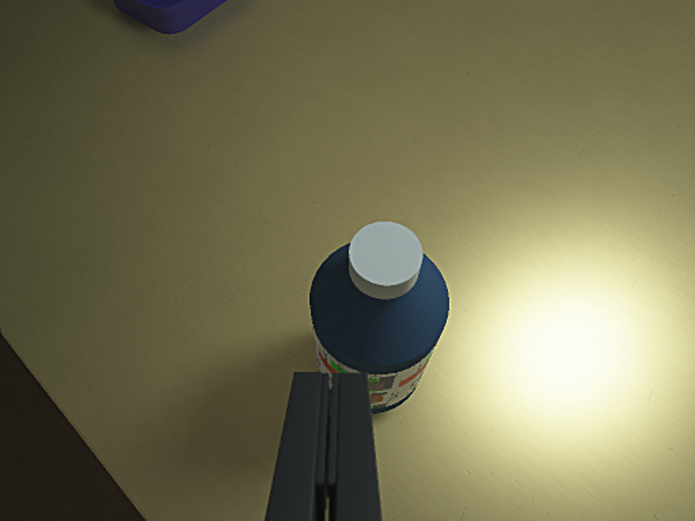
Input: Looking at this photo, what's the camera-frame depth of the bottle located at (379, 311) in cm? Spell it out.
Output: twenty-two centimetres
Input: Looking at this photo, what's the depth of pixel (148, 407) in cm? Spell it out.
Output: thirty-two centimetres
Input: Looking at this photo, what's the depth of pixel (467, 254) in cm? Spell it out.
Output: thirty-seven centimetres
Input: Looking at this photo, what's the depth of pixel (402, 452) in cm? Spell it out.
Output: thirty centimetres
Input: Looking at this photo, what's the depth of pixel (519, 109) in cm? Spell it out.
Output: forty-four centimetres
